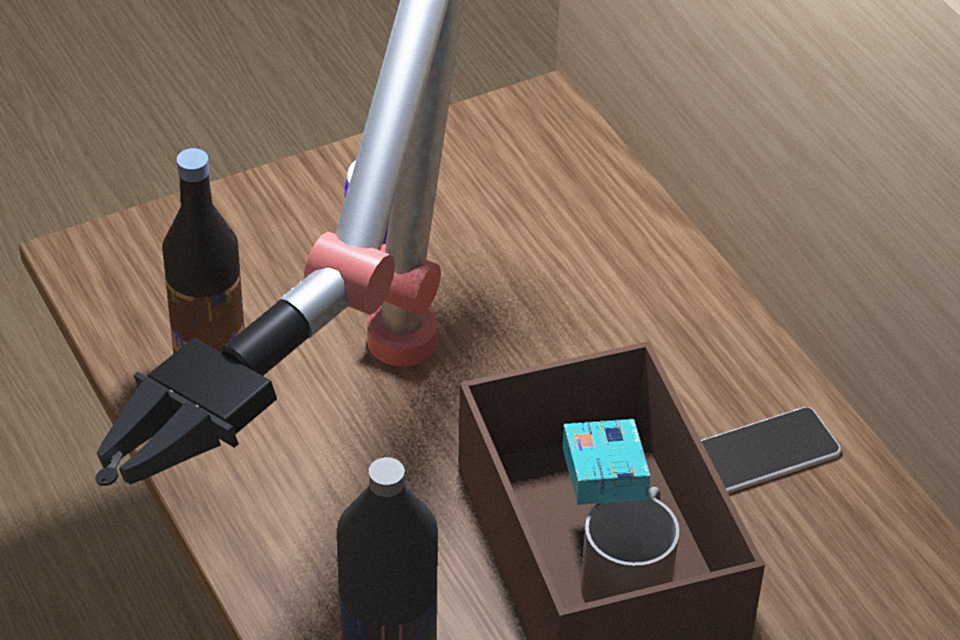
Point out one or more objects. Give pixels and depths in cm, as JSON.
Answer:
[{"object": "phone", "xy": [771, 448], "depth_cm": 236.5}, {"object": "mug", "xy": [630, 543], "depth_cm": 225.5}]

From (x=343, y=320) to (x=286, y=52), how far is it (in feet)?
4.530

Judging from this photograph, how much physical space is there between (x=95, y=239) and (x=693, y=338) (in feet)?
2.220

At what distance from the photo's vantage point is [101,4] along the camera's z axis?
3.870 meters

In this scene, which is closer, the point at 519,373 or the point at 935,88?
the point at 935,88

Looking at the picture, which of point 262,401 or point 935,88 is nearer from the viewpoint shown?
point 262,401

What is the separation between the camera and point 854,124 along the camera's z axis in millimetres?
2230

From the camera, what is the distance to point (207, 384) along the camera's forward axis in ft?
6.451

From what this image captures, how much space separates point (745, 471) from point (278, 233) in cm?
60.9

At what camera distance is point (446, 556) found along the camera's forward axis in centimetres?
226.6

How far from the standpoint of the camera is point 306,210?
8.583 ft

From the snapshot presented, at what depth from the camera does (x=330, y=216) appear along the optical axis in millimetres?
2610

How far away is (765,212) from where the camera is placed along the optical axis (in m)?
2.452

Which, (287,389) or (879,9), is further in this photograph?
(287,389)

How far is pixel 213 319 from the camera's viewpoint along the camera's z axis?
2.326 m

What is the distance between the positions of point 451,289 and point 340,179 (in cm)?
22.1

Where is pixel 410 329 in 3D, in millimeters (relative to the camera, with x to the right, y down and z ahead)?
(-73, 10, 2427)

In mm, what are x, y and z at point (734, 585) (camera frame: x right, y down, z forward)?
(235, 245, 2121)
